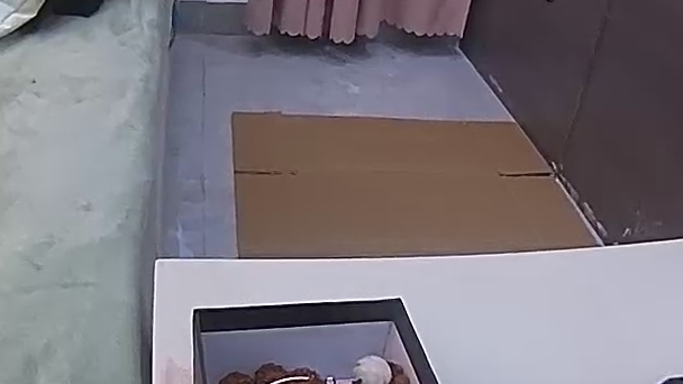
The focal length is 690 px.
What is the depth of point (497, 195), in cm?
141.6
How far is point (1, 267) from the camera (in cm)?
40.2
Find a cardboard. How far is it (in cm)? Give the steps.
Pixel: (321, 186)
Edges: (235, 185), (558, 185)
Size in pixels = 558 - 235 = 323 px
Physical size ~ 69.4 cm
Depth = focal length * physical size / size in pixels = 690 * 69.4 / 323 = 148.3 cm
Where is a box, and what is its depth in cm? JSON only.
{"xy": [327, 339], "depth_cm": 35.3}
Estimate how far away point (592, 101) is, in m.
1.371
